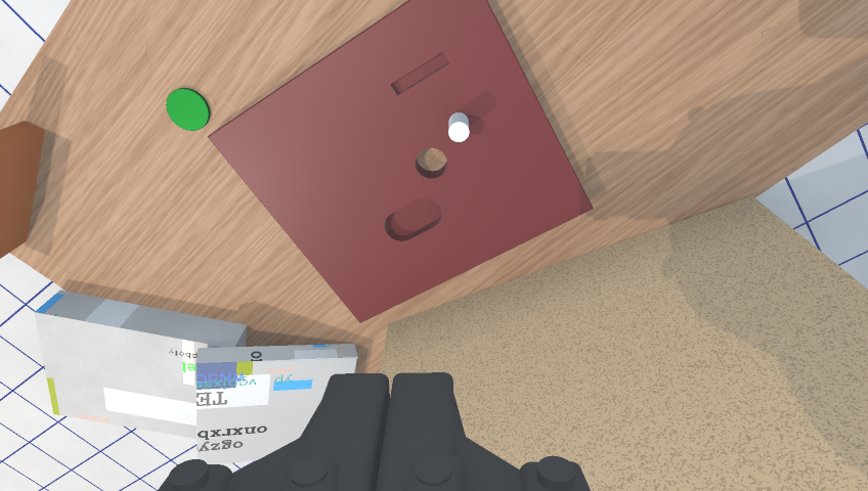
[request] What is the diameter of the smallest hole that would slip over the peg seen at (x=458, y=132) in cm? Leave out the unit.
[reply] 0.8
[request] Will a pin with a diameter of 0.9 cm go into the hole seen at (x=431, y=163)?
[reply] Yes
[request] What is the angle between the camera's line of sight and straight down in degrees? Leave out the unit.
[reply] 29
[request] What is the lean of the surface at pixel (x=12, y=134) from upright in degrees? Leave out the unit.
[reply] 0
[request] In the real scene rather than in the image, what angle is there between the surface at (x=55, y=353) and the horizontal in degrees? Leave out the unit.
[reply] 0
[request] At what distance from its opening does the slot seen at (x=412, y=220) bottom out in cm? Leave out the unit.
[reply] 0.6
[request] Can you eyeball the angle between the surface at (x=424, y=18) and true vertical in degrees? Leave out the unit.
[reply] 90
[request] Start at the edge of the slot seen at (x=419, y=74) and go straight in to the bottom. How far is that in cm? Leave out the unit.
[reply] 0.3
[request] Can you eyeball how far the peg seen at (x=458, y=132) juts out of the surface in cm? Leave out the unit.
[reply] 1.5
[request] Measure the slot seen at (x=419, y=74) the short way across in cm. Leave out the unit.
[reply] 0.5
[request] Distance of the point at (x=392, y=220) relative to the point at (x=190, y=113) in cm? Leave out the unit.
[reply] 10.2
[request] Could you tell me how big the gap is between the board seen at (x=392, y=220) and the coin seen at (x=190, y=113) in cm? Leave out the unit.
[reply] 0.4
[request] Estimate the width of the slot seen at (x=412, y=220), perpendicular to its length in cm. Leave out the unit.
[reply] 1.6
